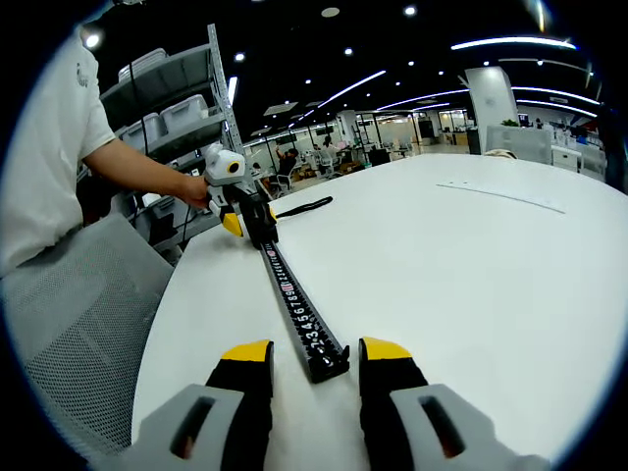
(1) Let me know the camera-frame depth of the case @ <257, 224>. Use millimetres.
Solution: The case @ <257, 224> lies at roughly 314 millimeters from the camera.
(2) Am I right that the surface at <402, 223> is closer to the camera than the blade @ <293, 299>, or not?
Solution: no
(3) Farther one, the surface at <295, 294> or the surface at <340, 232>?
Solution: Of the surface at <295, 294> and the surface at <340, 232>, the more remote from the camera is the surface at <340, 232>.
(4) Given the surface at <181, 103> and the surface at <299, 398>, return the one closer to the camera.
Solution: In this photo, of the surface at <181, 103> and the surface at <299, 398>, the one closer to the camera is the surface at <299, 398>.
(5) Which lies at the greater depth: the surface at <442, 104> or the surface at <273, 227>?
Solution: Checking the surface at <442, 104> against the surface at <273, 227>, the farther from the camera turns out to be the surface at <442, 104>.
